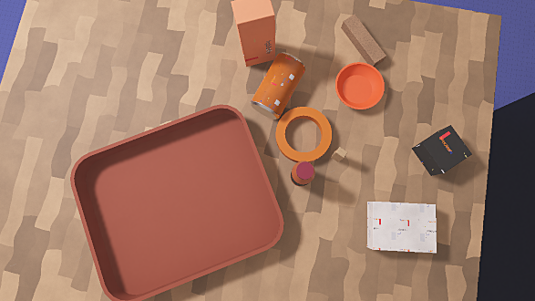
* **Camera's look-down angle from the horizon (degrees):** 81 deg
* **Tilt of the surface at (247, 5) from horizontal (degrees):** 0 deg
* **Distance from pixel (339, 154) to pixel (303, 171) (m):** 0.093 m
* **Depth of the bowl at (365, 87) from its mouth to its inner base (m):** 0.023 m
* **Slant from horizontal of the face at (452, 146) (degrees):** 0 deg
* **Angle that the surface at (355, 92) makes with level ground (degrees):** 0 deg
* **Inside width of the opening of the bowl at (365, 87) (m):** 0.093 m
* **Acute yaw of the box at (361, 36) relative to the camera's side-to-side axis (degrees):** 57 deg
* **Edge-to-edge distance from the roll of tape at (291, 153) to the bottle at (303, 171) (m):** 0.006 m
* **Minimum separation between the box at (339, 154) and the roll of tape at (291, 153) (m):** 0.015 m
